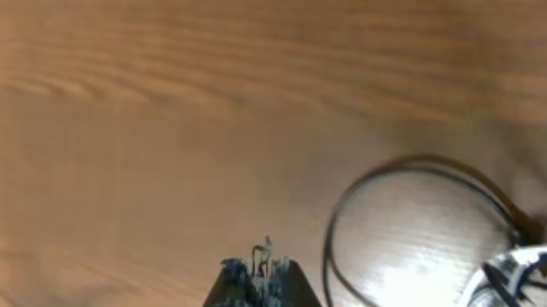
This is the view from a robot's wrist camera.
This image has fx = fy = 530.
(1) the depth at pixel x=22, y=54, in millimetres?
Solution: 557mm.
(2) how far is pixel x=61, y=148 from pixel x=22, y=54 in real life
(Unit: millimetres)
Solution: 115mm.
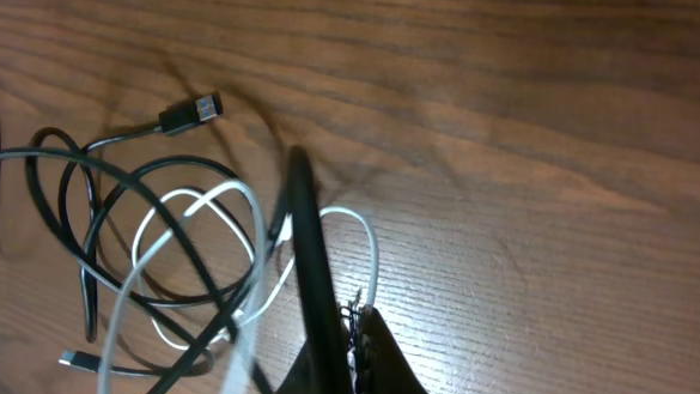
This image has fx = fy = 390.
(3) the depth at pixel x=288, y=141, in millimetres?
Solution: 217mm.
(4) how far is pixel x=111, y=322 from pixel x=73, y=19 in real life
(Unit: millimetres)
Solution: 209mm.
